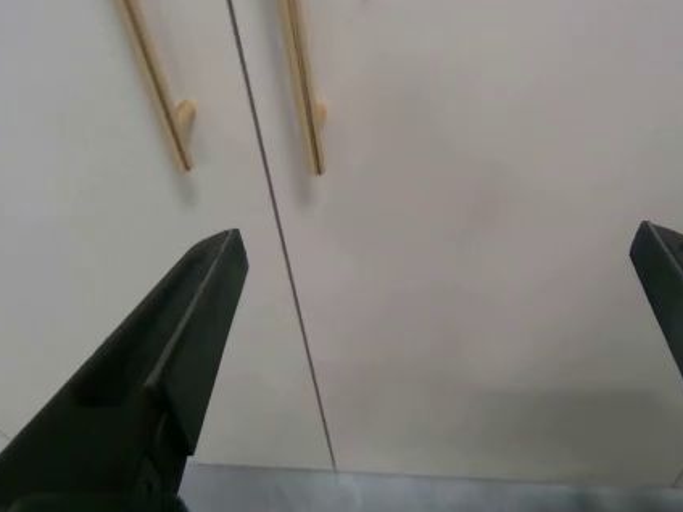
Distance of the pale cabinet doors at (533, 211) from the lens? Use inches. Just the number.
13.1
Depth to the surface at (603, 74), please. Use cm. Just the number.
26.5
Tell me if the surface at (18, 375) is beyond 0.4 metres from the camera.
Yes.
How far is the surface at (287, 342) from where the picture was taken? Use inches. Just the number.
18.6
